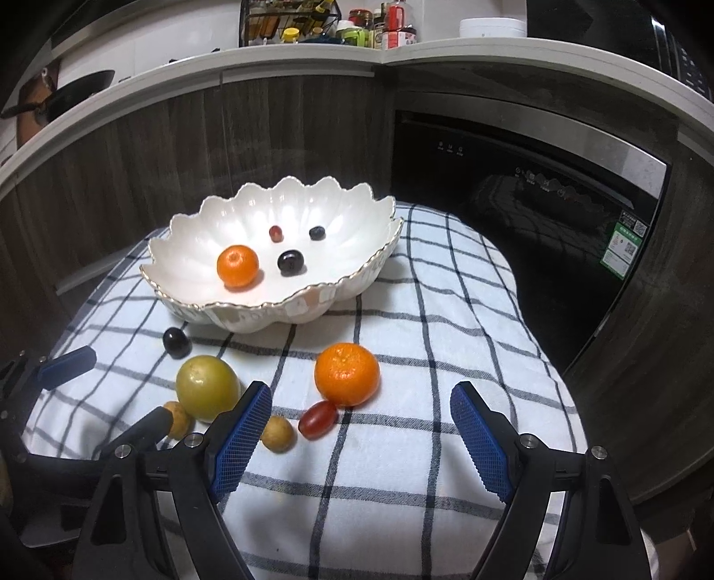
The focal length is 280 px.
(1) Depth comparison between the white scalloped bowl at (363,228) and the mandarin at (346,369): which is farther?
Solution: The white scalloped bowl
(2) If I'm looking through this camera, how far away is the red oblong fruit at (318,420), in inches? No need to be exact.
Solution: 6 in
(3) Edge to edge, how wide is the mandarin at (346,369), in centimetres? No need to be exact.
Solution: 4 cm
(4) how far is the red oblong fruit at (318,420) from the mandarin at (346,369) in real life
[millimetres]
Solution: 37 mm
